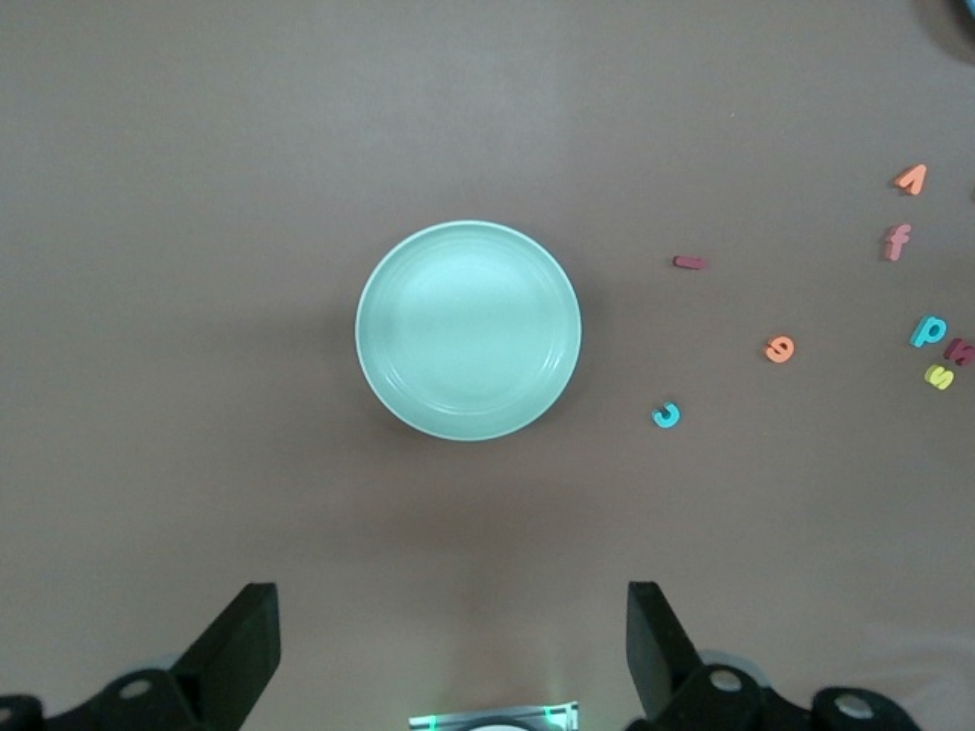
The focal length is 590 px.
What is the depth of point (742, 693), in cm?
10.0
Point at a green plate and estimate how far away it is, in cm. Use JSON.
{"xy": [469, 331], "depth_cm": 54.2}
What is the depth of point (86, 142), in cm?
47.3
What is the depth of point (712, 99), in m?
0.502
